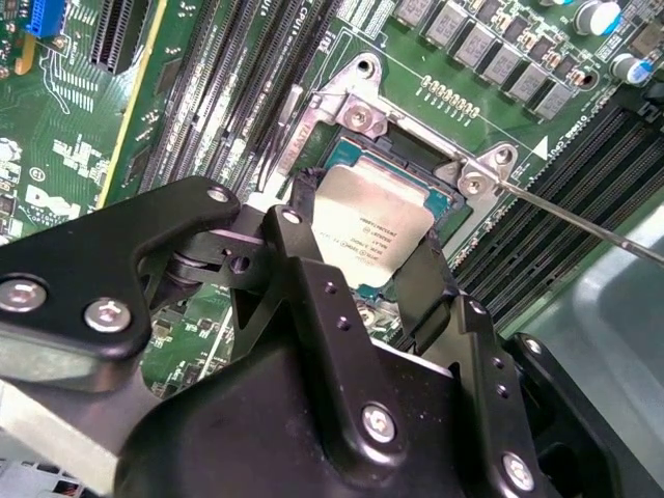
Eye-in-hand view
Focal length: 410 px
Measured from the camera, the cpu at (375, 231) is 146 mm away.
From the viewpoint of this photo, the spot at (214, 171) is 141 mm away.
The camera sees the spot at (611, 150) at a depth of 137 mm.
Seen from the camera, the spot at (459, 64) lies at a depth of 124 mm.
From the viewpoint of this photo, the spot at (612, 145) is 136 mm away.
From the viewpoint of this photo, the spot at (481, 307) is 118 mm away.
The camera sees the spot at (178, 422) at a depth of 55 mm.
The camera's distance to the spot at (464, 27) comes out to 116 mm.
